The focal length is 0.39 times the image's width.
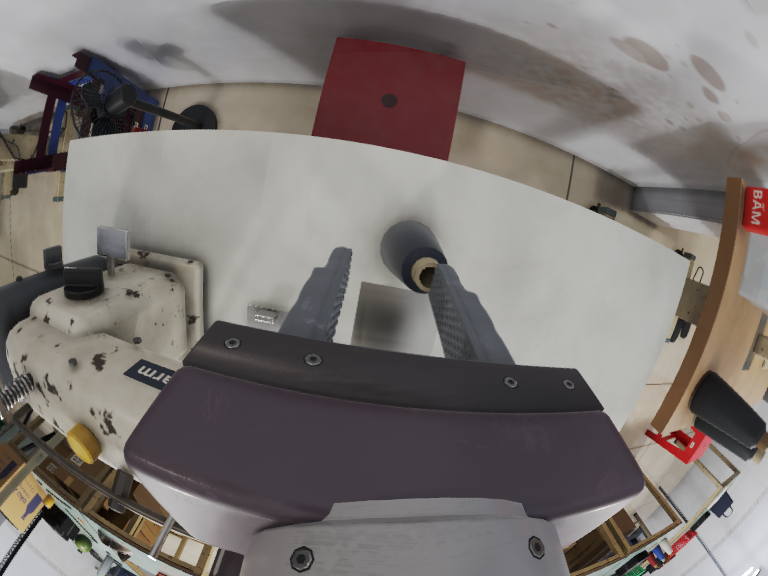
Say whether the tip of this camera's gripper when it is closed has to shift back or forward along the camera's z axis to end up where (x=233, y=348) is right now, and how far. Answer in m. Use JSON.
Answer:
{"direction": "back", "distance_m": 0.121}

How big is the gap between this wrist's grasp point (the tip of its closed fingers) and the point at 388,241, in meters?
0.100

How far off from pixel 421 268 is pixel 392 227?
0.119 m

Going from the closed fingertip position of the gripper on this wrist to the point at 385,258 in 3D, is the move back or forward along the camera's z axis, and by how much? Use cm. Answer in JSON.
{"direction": "forward", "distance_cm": 9.7}

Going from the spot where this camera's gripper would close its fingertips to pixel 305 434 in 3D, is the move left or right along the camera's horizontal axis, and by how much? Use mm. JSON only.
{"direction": "left", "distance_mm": 19}

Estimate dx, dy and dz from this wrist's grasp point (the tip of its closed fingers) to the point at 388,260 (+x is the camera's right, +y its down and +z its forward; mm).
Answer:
(-1, -15, 81)

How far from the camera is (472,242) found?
1.076 ft

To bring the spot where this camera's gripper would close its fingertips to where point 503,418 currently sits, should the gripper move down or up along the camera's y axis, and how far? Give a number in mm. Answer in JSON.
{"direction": "down", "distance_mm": 38}

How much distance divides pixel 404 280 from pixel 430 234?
0.072 m

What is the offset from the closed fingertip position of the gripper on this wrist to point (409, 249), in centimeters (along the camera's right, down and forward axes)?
(1.4, -1.9, 3.1)

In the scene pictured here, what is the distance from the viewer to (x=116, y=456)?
12.2cm

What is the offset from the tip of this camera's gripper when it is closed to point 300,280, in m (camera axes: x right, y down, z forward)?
(-0.100, 0.000, 0.149)

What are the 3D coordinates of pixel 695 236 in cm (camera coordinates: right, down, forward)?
(181.5, -30.0, 105.7)

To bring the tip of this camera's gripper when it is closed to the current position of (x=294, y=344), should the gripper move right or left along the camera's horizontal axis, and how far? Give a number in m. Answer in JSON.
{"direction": "left", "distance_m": 0.027}

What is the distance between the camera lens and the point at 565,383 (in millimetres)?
73

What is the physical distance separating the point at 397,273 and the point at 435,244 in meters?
0.037

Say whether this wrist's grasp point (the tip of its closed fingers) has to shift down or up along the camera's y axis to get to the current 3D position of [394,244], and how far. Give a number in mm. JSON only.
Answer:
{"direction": "up", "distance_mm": 28}

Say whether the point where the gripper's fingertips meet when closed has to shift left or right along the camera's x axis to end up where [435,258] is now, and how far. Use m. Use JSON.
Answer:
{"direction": "right", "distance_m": 0.031}

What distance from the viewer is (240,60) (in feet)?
2.178

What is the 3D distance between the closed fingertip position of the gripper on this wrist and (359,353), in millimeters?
116
